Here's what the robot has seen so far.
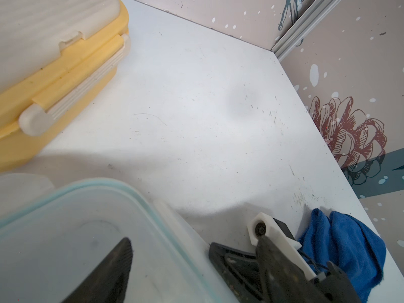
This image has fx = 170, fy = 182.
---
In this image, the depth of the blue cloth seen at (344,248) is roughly 28.1 cm.
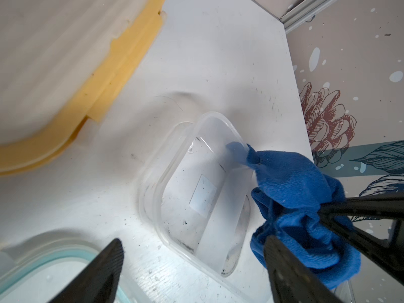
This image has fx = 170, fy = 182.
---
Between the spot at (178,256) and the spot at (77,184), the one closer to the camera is the spot at (77,184).
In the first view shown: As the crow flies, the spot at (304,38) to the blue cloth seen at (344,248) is 58.9 cm.
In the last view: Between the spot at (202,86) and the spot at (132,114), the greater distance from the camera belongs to the spot at (202,86).
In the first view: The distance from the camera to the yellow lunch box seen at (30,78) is 9.9 cm.
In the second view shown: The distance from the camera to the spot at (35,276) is 11.9 cm.
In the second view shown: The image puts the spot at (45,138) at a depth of 7.5 cm.
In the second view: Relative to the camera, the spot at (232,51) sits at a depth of 33.4 cm.
